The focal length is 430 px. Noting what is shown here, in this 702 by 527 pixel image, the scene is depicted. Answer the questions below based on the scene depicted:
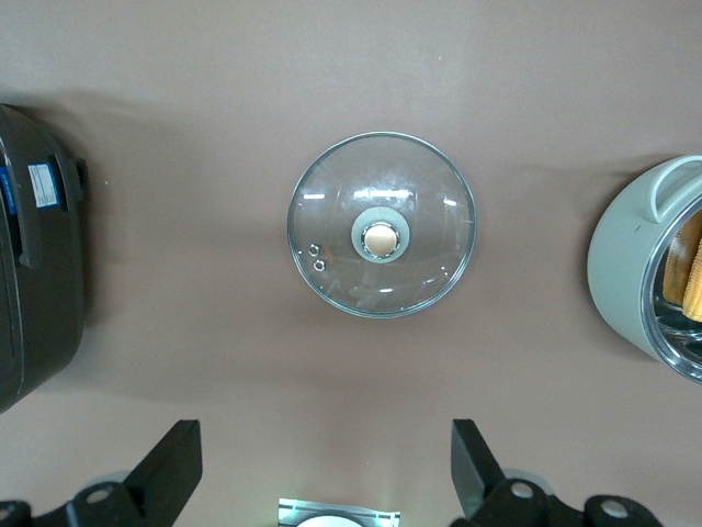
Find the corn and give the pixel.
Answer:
[693, 276]

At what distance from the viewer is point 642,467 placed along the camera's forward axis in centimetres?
63.2

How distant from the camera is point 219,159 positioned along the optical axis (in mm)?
528

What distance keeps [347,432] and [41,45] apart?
63.7cm

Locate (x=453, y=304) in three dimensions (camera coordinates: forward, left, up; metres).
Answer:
(0.571, -0.133, -0.049)

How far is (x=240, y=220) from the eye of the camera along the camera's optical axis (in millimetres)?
549

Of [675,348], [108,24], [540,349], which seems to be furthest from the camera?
[540,349]

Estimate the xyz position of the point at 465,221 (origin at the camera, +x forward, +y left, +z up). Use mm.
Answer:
(538, -141, 60)

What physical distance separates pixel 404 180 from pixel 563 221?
8.19 inches

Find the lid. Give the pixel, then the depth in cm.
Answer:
(383, 235), 49.1 cm

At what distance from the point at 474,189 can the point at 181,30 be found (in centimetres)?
39.4

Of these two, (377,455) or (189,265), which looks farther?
(377,455)

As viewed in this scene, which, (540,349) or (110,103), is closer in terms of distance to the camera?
(110,103)

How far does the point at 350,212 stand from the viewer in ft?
1.773

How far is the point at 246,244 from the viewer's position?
1.832 ft

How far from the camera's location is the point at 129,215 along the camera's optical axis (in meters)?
0.553

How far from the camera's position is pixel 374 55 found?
1.603 feet

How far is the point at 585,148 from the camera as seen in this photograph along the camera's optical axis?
1.668ft

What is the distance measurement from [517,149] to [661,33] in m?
0.193
